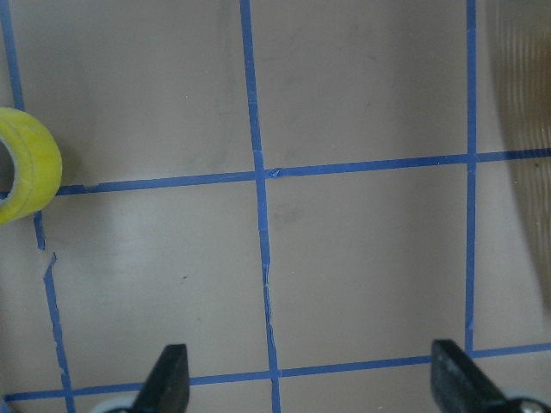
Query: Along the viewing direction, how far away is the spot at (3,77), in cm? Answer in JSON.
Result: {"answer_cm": 40.6}
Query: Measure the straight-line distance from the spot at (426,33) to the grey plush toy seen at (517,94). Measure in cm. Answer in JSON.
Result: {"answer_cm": null}
